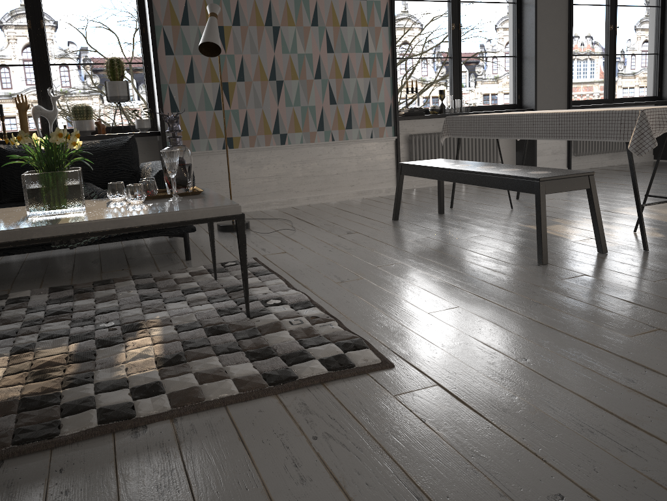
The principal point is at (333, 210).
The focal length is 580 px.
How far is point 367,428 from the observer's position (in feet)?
5.14

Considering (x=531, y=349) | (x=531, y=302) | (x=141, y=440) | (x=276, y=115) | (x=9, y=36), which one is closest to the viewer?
(x=141, y=440)

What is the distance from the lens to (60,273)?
3.46 metres

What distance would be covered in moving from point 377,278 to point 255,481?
169 centimetres

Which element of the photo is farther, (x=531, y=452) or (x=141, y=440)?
(x=141, y=440)

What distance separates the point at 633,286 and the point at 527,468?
1.58m

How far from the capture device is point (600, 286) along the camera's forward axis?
2653 millimetres

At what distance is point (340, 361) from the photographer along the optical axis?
1.95 metres

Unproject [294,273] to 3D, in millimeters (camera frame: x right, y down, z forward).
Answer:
(-213, 343, 3160)

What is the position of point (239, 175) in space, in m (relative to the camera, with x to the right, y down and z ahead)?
(-0.87, -0.33, 5.34)

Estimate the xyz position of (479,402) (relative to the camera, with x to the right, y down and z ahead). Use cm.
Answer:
(42, 55, 167)

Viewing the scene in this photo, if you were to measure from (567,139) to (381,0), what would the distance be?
9.20ft

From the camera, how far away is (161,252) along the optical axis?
3.90m

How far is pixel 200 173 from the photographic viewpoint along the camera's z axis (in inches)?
205

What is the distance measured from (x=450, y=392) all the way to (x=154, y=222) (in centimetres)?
127

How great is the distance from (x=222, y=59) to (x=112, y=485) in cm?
429

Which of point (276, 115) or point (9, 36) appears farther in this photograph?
point (9, 36)

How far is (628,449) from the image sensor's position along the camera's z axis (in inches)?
55.6

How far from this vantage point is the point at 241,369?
193 cm

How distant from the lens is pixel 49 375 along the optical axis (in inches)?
77.9

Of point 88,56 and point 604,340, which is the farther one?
point 88,56

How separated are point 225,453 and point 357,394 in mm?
451

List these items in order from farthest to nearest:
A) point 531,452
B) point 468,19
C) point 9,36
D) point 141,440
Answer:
point 468,19
point 9,36
point 141,440
point 531,452
